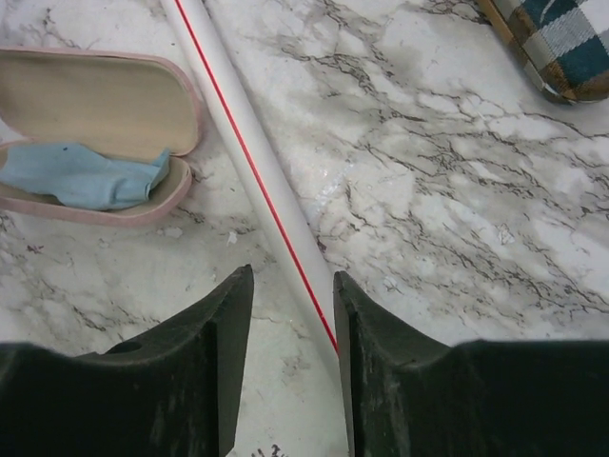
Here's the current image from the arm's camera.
### What's the z-distance of the point at x=519, y=375 from the camera?
1.2 in

### Please report the distance between the lens and the plaid case seen at x=557, y=48.
7.1 in

### Tell me how far into the scene the white pipe seen at x=247, y=163 sits, measured from the camera.
8.3 in

### i need the depth for the point at x=43, y=243
10.5 in

### If I'm looking through this camera, how far away is the point at x=215, y=395?
3.9 in

### So is the point at x=214, y=182 further from the camera than 7 in, would you say? (Y/N)
Y

